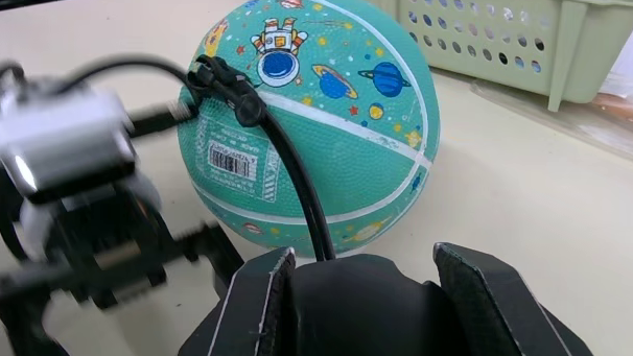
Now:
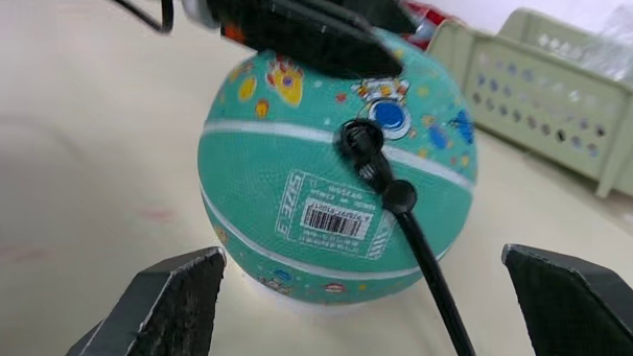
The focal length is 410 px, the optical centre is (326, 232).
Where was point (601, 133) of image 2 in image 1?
[540, 47]
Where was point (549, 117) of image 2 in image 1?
[488, 41]
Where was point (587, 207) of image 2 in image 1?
[540, 125]
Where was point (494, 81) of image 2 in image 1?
[427, 16]
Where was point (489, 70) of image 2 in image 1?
[419, 5]
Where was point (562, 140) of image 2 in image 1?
[504, 62]
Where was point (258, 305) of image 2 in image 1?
hidden
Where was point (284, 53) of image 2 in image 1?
moved
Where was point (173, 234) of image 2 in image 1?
hidden
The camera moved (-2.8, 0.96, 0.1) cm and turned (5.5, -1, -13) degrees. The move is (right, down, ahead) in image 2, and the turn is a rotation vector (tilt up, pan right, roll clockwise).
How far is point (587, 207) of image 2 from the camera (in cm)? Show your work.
In image 1: (540, 125)
Lens distortion: small
With the camera's turn undone = (540, 125) rotated by (-5.5, 1, 13) degrees = (560, 216)
Parallax in x = 560 - 587 = -27 px
Pixels from centre = 560 - 326 = 234 px
Depth = (focal length · move right - pixels from centre · move ahead) / parallax = (410 · (-2.8) - 234 · 0.1) / (-27) = (-1148 - 23.4) / (-27) = -1171.4 / (-27) = 43.4 cm
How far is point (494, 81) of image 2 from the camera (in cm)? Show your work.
In image 1: (427, 16)
Lens distortion: small
With the camera's turn undone = (427, 16) rotated by (-5.5, 1, 13) degrees = (470, 90)
Parallax in x = 470 - 494 = -24 px
Pixels from centre = 470 - 326 = 144 px
Depth = (focal length · move right - pixels from centre · move ahead) / parallax = (410 · (-2.8) - 144 · 0.1) / (-24) = (-1148 - 14.4) / (-24) = -1162.4 / (-24) = 48.4 cm
